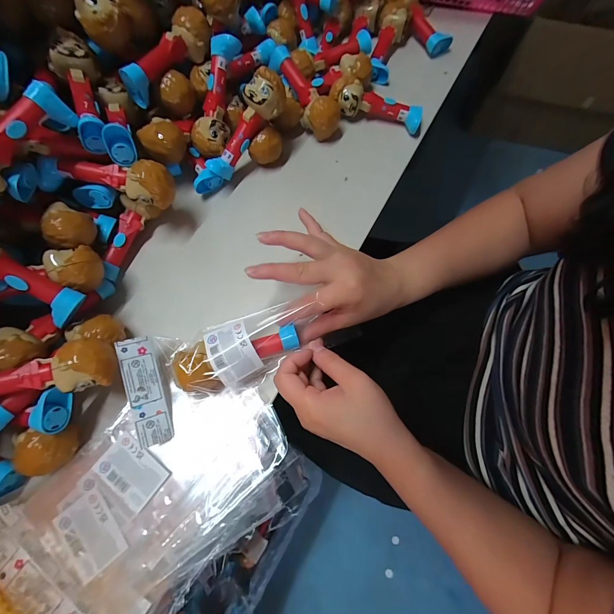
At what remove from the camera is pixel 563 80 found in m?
1.16

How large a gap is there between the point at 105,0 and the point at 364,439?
1.537 feet

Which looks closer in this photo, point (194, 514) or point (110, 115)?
point (194, 514)

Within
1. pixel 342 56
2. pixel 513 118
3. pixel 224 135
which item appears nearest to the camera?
pixel 224 135

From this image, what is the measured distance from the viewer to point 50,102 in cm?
25.8

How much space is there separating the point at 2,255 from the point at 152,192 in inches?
5.20

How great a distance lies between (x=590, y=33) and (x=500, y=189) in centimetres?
58.1

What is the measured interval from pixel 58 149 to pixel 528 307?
49.4 centimetres

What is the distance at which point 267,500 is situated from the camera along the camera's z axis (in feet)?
0.92

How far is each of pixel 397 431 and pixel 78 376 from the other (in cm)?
26.9

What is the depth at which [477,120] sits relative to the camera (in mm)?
1251

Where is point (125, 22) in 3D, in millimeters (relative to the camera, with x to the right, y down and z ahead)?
(-183, -287, 300)

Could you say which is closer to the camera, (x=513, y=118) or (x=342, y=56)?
(x=342, y=56)

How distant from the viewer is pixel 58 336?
0.28m

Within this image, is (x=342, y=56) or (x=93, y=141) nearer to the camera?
(x=93, y=141)

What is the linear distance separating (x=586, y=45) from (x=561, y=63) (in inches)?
3.02

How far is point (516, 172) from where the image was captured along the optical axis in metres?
1.44

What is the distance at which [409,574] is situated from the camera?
2.812 feet

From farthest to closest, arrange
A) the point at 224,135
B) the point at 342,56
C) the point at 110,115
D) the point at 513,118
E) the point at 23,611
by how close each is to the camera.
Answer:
the point at 513,118, the point at 342,56, the point at 224,135, the point at 110,115, the point at 23,611

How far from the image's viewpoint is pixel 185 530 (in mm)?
260

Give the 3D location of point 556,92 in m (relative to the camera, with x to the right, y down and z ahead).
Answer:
(0.991, -0.854, 1.186)

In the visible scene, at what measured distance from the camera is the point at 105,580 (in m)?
0.24

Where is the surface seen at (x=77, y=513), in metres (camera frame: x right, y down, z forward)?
(-0.200, 0.179, 0.259)
